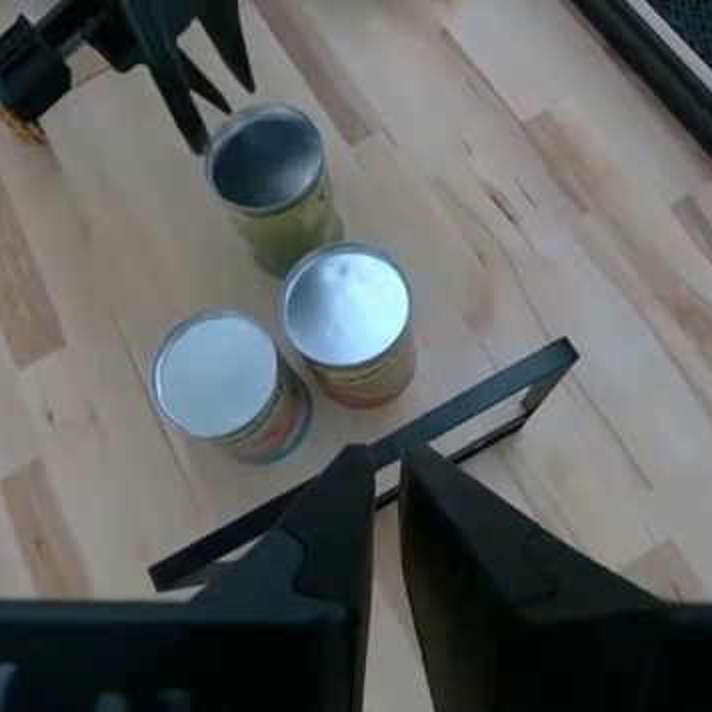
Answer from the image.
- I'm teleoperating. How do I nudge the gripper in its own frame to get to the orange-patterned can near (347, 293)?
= Left 0.001m, down 0.029m, forward 0.232m
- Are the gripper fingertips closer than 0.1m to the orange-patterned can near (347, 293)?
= Nope
